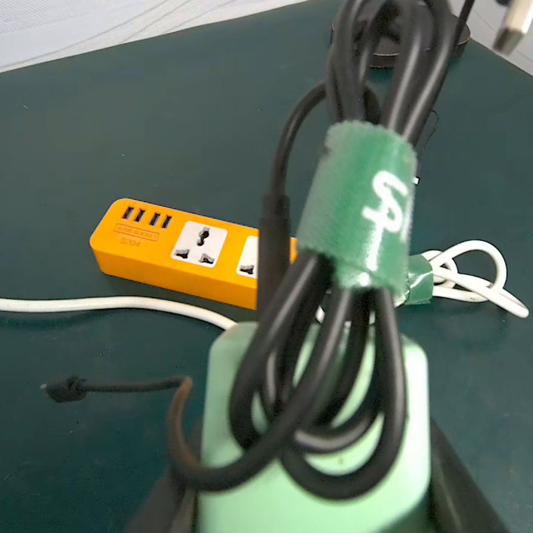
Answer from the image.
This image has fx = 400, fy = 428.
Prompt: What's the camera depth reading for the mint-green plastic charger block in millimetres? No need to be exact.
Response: 67 mm.

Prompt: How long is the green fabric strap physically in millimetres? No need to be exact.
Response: My estimate is 28 mm.

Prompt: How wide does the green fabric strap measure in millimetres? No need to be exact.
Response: 19 mm wide.

